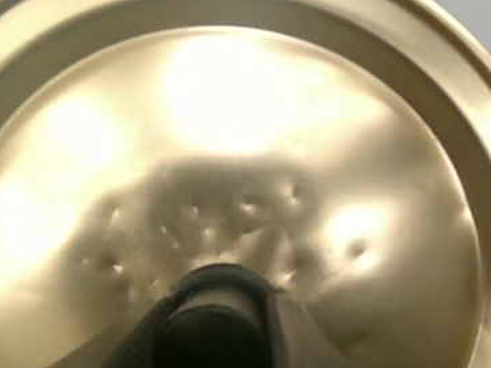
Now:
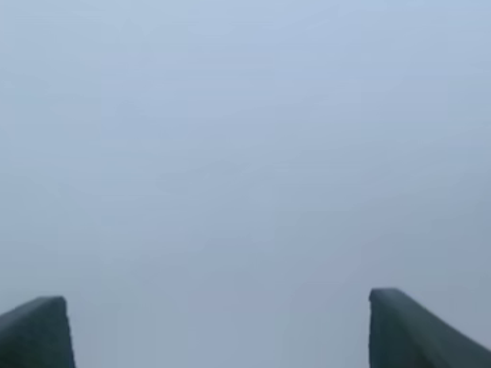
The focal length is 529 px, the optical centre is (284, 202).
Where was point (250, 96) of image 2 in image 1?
out of view
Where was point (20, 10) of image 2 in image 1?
out of view
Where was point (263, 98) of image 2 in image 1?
out of view
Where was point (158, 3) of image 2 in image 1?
out of view
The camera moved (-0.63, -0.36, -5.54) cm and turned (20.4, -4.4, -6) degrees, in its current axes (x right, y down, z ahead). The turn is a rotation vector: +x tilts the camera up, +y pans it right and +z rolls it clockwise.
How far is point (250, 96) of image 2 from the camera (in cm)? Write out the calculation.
Match in image 1: out of view, so can't triangulate
Depth by eye ≈ 31.0 cm
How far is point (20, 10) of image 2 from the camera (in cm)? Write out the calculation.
Match in image 1: out of view, so can't triangulate
Depth by eye ≈ 28.8 cm
